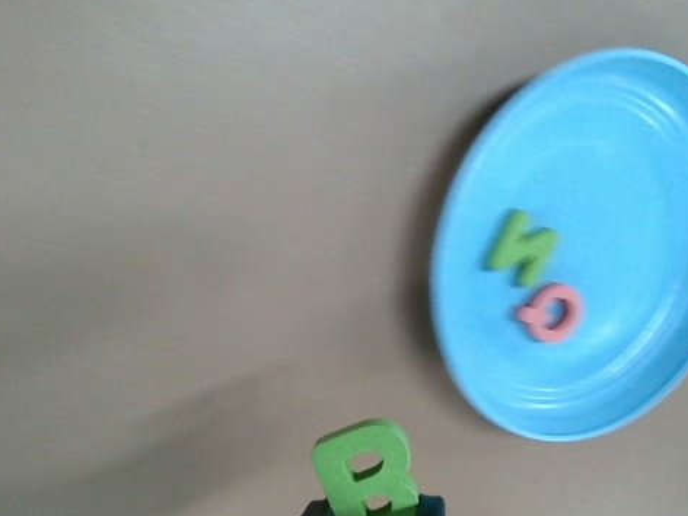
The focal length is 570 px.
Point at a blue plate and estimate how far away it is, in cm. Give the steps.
Position in the image: (614, 153)
Endpoints: (500, 425), (681, 63)
Size in pixels = sqrt((681 - 500)^2 + (425 - 63)^2) = 405 px
Physical size: about 19.4 cm
Depth = focal length * physical size / size in pixels = 570 * 19.4 / 405 = 27.3 cm
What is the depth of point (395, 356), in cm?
27.4
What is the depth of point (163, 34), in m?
0.197
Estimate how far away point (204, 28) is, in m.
0.201
